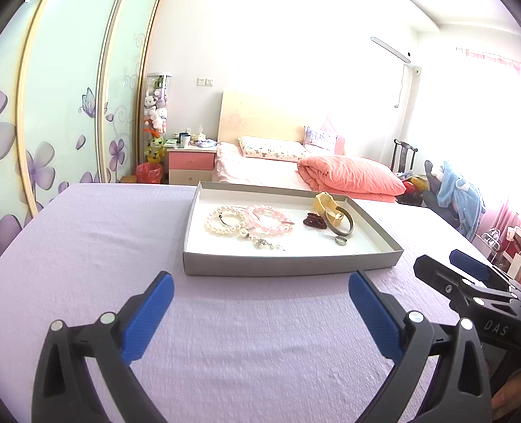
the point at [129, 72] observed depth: 1.30 meters.
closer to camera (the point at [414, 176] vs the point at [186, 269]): The point at [186, 269].
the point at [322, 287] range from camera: 0.25 meters.
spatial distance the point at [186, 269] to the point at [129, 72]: 1.99 meters.
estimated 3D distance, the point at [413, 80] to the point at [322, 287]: 3.61 meters.
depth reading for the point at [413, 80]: 2.12 meters.
